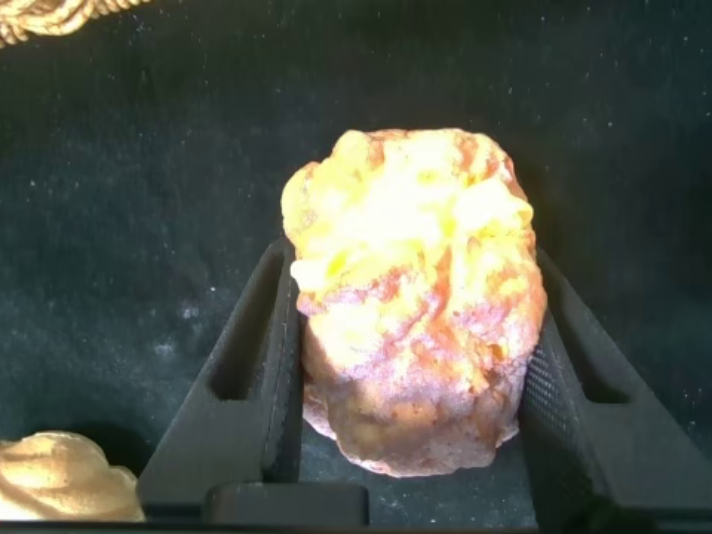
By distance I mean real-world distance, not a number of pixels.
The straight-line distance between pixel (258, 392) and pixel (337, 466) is 9cm.
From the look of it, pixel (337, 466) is 16cm from the camera.
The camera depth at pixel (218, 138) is 13cm.
